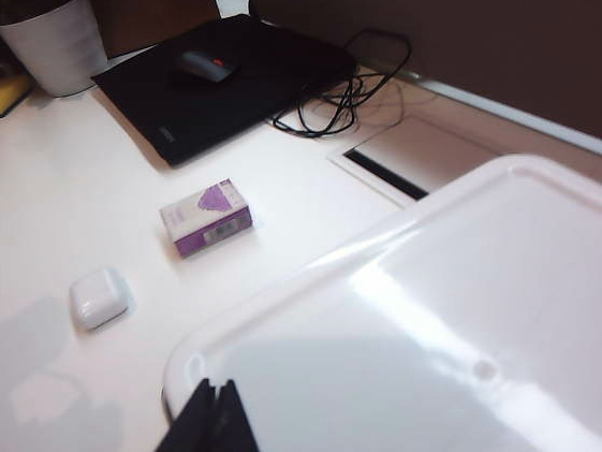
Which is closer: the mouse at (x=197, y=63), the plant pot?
Pretty sure it's the mouse.

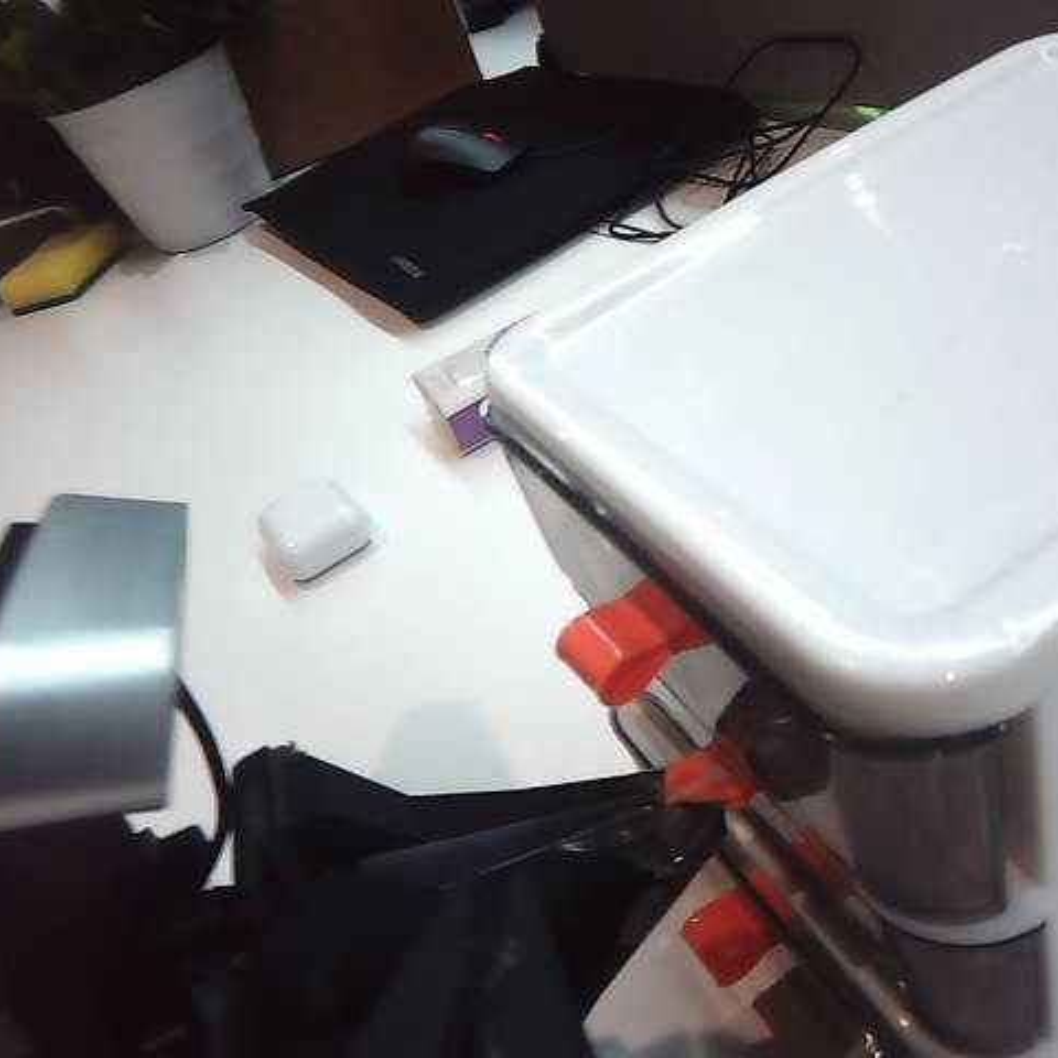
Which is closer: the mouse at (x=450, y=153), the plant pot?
Pretty sure it's the mouse.

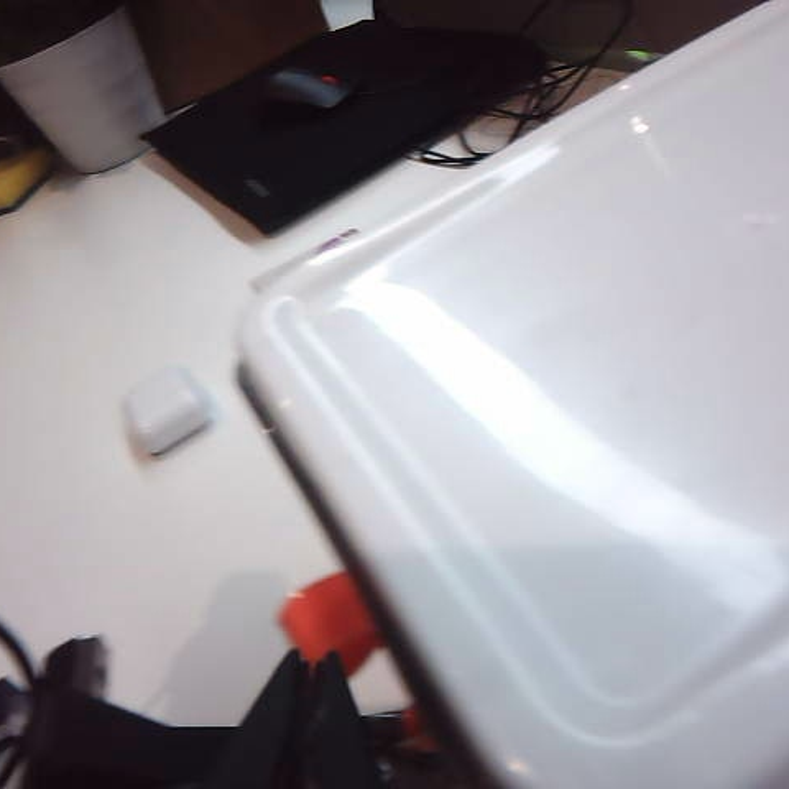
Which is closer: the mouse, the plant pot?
Pretty sure it's the mouse.

